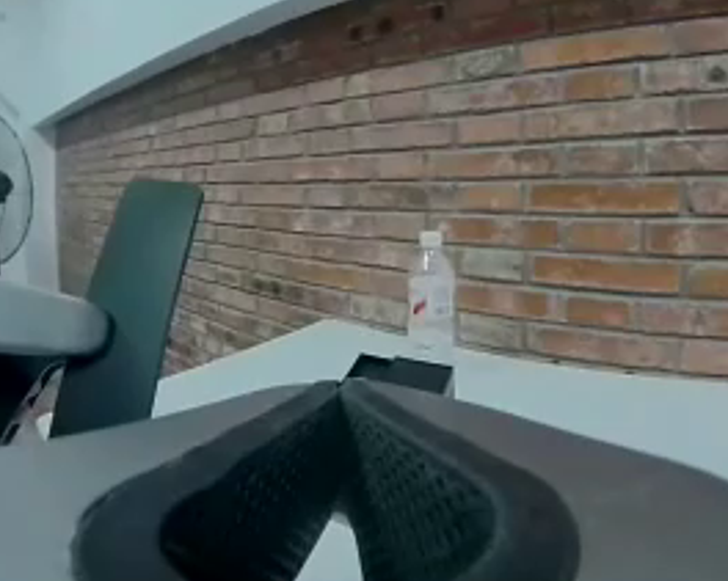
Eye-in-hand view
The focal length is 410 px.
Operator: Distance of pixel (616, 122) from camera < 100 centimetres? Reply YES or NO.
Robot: YES
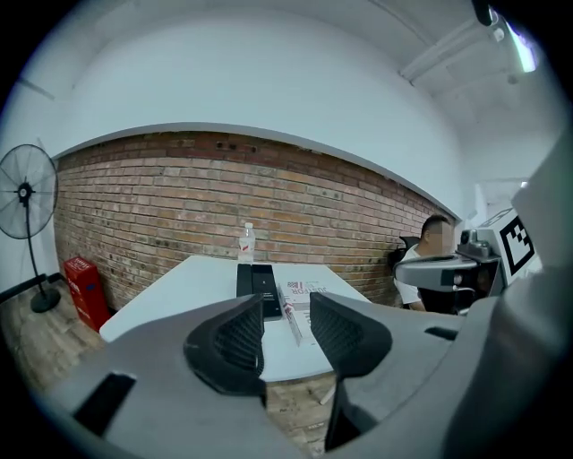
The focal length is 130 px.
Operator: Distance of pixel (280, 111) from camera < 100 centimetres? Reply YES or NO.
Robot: YES
